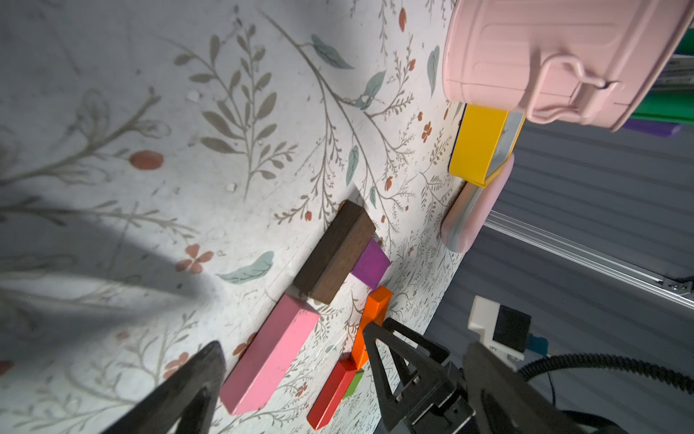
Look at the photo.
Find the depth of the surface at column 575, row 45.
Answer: The camera is 138mm from the surface at column 575, row 45.
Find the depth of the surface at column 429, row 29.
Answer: The camera is 157mm from the surface at column 429, row 29.
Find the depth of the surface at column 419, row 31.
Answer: The camera is 150mm from the surface at column 419, row 31.
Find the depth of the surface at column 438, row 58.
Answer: The camera is 180mm from the surface at column 438, row 58.
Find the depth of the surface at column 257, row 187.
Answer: The camera is 104mm from the surface at column 257, row 187.
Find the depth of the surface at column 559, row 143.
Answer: The camera is 459mm from the surface at column 559, row 143.
